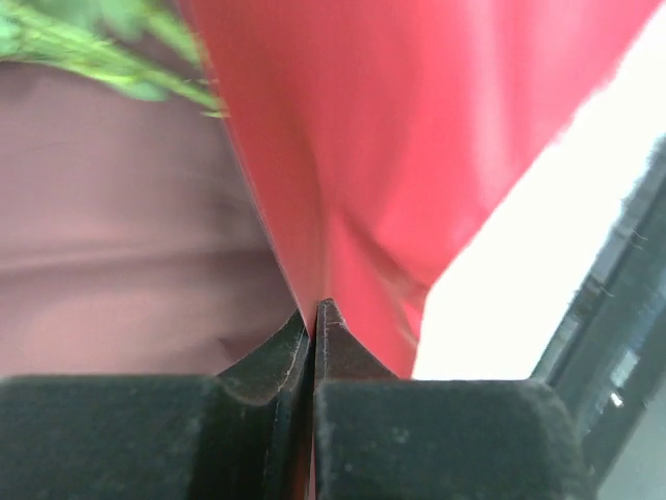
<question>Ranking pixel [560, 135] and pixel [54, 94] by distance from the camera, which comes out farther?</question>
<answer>pixel [560, 135]</answer>
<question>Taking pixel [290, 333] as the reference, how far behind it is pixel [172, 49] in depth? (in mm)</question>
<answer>117 mm</answer>
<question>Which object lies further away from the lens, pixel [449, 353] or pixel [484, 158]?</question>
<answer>pixel [449, 353]</answer>
